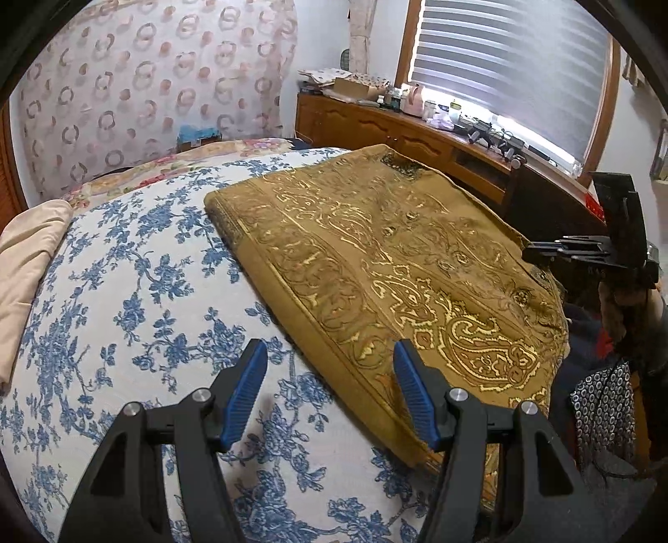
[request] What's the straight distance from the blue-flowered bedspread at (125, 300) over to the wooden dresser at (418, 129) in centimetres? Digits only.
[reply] 145.9
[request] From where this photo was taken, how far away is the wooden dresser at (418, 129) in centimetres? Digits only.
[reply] 117.7
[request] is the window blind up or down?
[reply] It's down, covering most of the window.
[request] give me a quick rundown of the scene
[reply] It's a bedroom with a bed covered in white fabric with blue flowers, and a gold patterned cloth lying on top. Black gripper fingers with blue pads are in the foreground, and a hand on the right is holding another black device. Behind the bed there's a cluttered wooden cabinet below a window.
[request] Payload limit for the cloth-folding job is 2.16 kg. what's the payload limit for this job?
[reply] The payload limit is 2.16 kg.
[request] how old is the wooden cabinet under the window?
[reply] Can't tell its age from a photo.
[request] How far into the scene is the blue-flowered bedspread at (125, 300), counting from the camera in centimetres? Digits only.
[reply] 15.8
